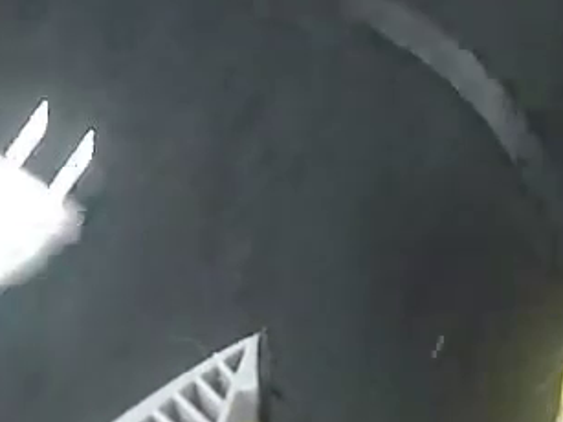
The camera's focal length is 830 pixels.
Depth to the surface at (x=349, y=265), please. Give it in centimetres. about 18.4 cm
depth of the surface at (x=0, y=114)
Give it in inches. about 8.0 in
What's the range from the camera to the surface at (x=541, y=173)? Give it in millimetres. about 183 mm
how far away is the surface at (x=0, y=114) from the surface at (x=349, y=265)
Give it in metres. about 0.090 m
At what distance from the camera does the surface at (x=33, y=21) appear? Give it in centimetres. about 20.9 cm
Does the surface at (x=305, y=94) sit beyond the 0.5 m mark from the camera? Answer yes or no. no
